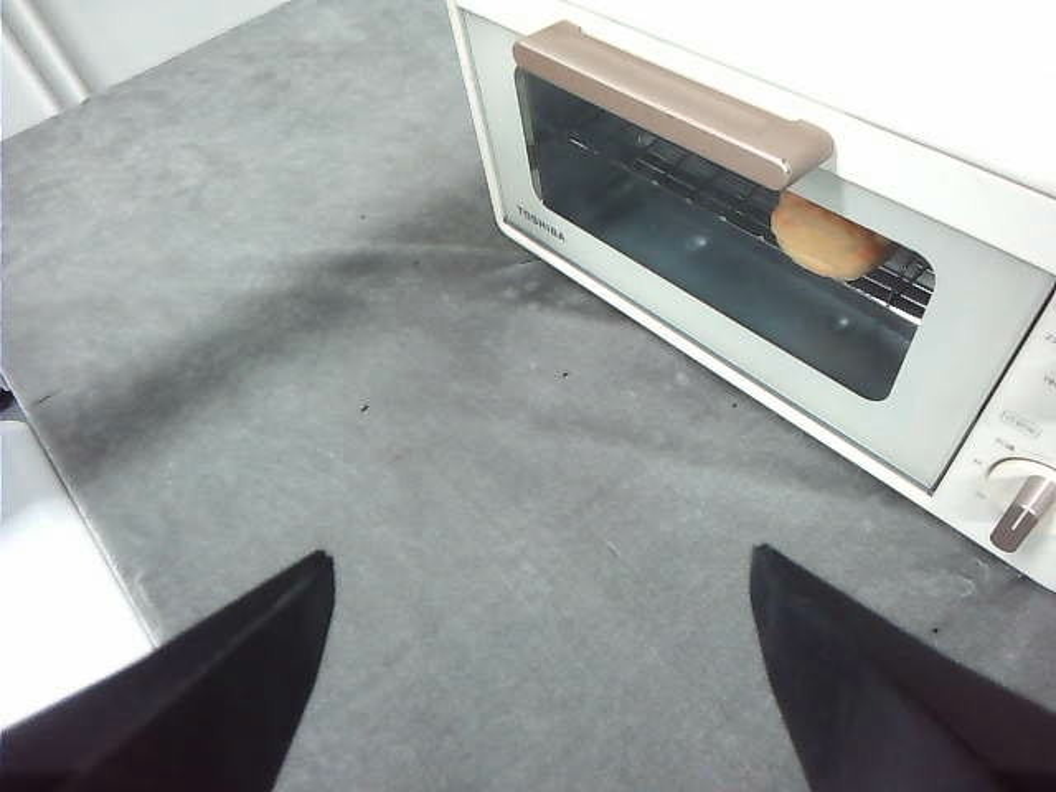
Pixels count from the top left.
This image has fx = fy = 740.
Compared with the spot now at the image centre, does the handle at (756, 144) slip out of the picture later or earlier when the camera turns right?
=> later
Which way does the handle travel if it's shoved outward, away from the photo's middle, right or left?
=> right
